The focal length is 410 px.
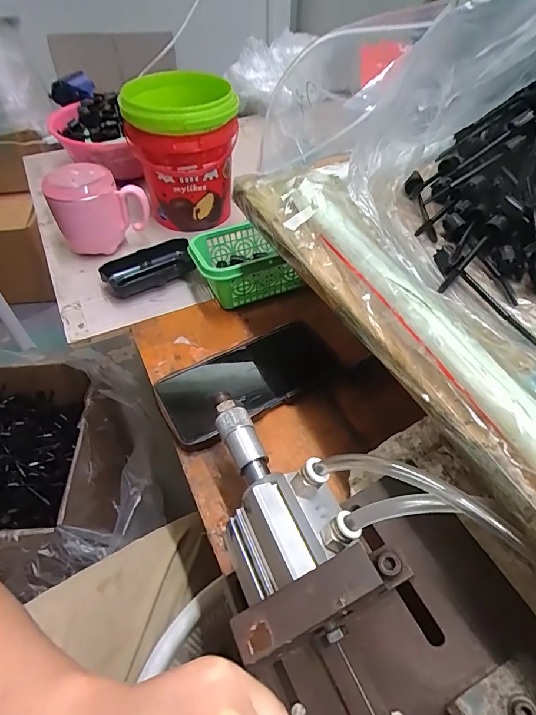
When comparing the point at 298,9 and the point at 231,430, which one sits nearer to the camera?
the point at 231,430

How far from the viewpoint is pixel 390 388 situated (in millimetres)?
383

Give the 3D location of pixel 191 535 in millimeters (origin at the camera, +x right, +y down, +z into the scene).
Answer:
(-89, 207, 479)

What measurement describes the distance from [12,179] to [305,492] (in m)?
1.03

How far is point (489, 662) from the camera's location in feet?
0.68

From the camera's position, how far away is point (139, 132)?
46.5 centimetres

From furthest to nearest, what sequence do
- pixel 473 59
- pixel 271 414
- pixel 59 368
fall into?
pixel 59 368 → pixel 271 414 → pixel 473 59

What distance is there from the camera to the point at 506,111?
1.160 ft

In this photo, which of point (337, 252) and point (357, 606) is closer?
point (357, 606)

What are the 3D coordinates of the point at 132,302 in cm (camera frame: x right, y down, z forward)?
(-15.4, -6.3, 46.8)

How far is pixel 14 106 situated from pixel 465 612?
1628 mm

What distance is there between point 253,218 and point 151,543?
37.3cm

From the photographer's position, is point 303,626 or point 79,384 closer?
point 303,626

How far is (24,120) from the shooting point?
1287 mm

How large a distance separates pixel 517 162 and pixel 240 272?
24.6cm

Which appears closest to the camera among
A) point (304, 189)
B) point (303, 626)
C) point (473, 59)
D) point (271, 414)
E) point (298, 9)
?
point (303, 626)

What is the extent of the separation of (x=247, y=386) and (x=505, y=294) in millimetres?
213

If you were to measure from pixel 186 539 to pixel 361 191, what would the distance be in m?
0.41

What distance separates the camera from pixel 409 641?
22.1cm

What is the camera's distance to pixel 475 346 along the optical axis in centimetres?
21.3

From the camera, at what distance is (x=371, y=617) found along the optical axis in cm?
23.1

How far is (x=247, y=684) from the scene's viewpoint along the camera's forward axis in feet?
0.53

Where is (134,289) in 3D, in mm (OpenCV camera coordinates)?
(-153, -78, 470)
